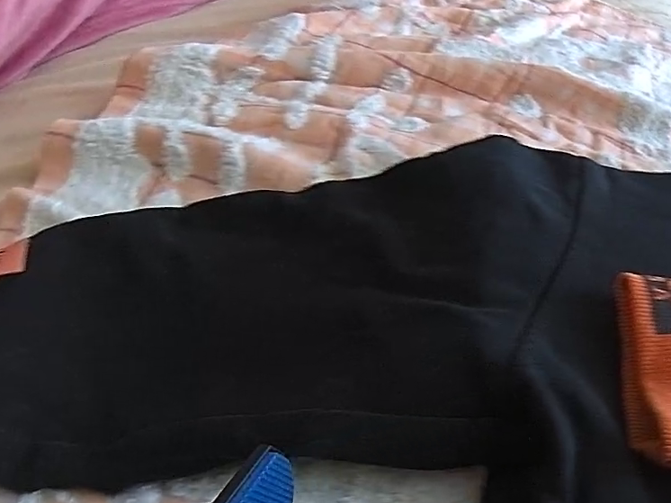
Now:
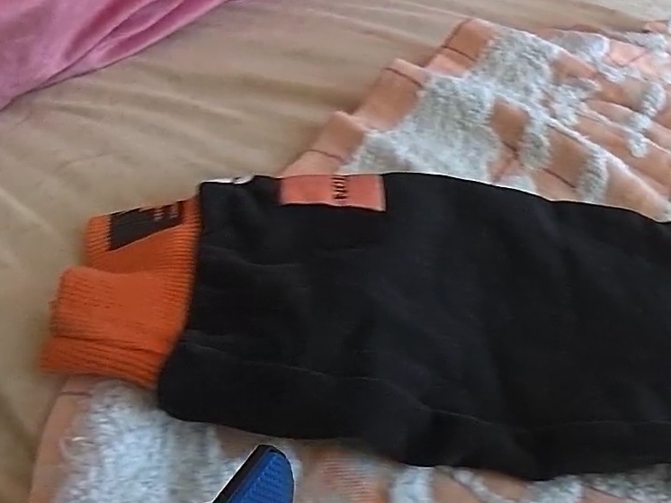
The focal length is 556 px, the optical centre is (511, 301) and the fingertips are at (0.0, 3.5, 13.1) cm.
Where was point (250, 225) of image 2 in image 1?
out of view
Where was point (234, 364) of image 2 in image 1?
out of view
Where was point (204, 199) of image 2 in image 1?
out of view
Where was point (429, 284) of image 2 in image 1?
[46, 328]
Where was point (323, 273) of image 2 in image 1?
out of view
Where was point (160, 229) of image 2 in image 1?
out of view
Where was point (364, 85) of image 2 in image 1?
[41, 153]
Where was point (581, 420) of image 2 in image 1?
[158, 425]
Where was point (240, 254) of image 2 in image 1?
out of view
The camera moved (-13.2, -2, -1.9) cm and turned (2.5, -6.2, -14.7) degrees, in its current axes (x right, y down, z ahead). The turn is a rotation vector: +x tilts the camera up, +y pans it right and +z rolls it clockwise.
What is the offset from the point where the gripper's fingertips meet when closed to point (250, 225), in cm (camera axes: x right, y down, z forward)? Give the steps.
Match in image 1: out of view, so can't triangulate
Depth ≈ 18.3 cm
Right of the camera ≈ -9.4 cm
Down from the camera ≈ -2.7 cm
From the fingertips = (right, down, depth) - fingertips = (-9.4, -2.7, 18.3) - (0.0, 3.5, 13.1) = (-9.4, -6.2, 5.2) cm
Between the fingers? no
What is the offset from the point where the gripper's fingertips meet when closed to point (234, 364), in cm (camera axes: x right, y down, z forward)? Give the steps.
Match in image 1: out of view, so can't triangulate
Depth ≈ 14.0 cm
Right of the camera ≈ -7.7 cm
Down from the camera ≈ 1.8 cm
From the fingertips = (right, down, depth) - fingertips = (-7.7, 1.8, 14.0) - (0.0, 3.5, 13.1) = (-7.7, -1.7, 0.9) cm
Between the fingers? no
